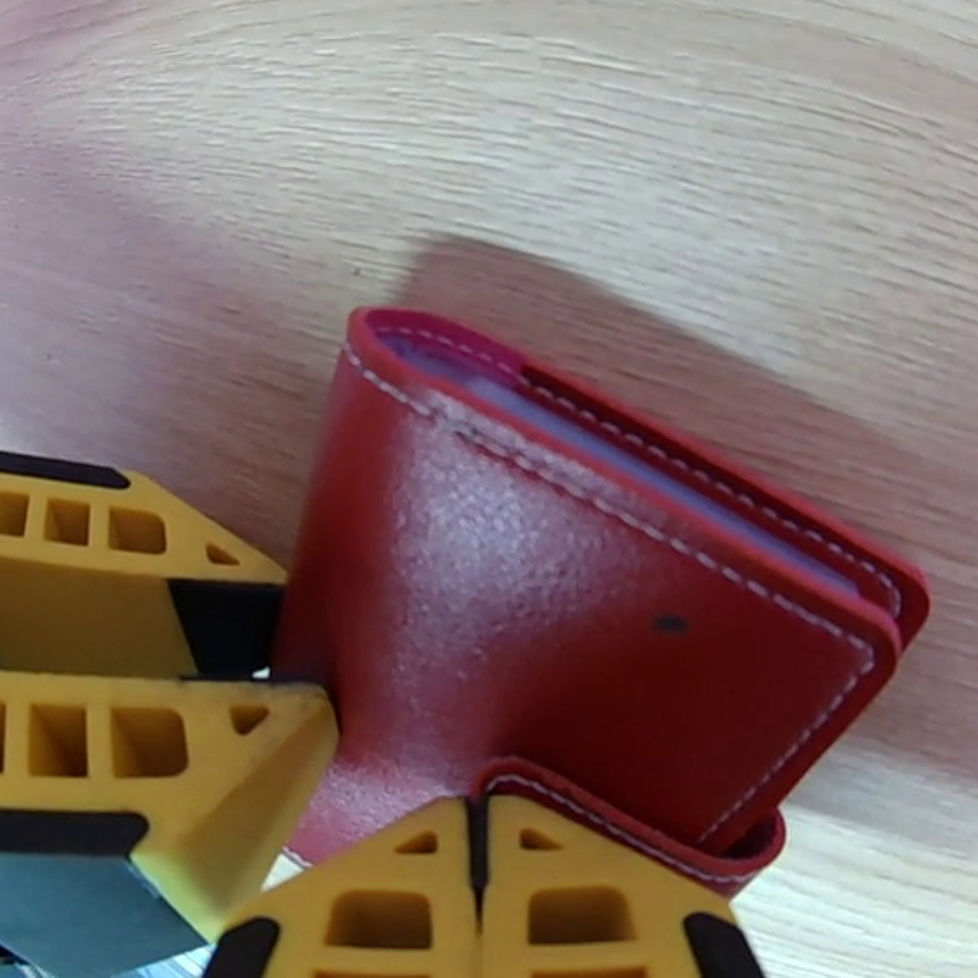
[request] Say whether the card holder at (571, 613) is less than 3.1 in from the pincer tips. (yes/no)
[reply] Yes.
